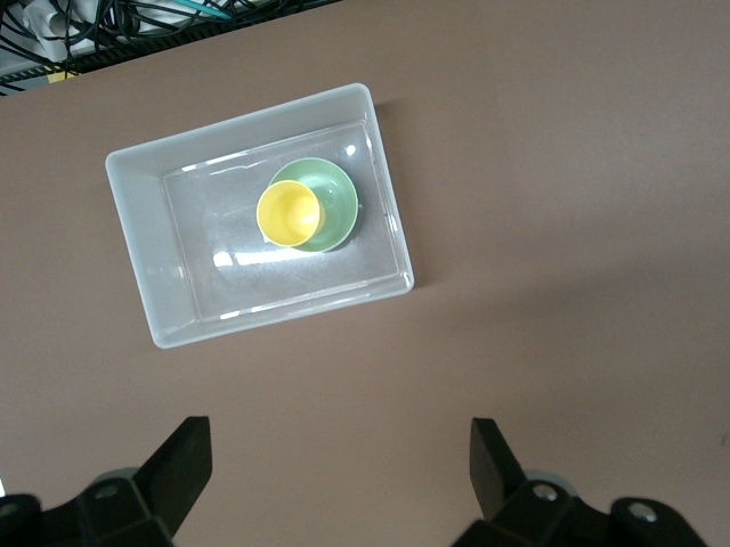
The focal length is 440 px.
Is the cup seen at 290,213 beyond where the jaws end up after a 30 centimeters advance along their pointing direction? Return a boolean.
true
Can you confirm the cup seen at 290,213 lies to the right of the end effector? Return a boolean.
false
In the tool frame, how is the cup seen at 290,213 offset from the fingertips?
8.9 centimeters to the left, 10.9 centimeters up and 40.5 centimeters forward
